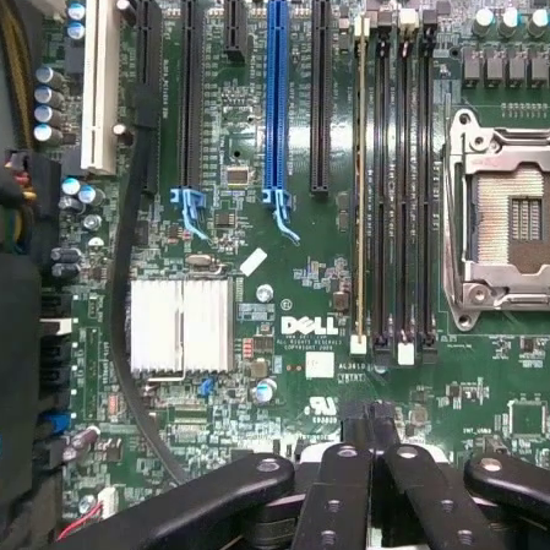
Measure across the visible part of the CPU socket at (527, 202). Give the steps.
Actual size ≈ 8.4 cm
Endpoints: (527, 129), (527, 310)
Apparent size = 310 − 129 = 181 px
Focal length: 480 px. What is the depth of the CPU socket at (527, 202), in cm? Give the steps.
Distance = focal length × actual size ÷ apparent size = 480 × 8.4 ÷ 181 = 22.3 cm
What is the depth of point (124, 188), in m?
0.228
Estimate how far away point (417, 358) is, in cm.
22.3
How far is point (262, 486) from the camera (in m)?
0.094
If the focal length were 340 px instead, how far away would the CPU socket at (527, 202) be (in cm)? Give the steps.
Distance = focal length × actual size ÷ apparent size = 340 × 8.4 ÷ 181 = 15.8 cm
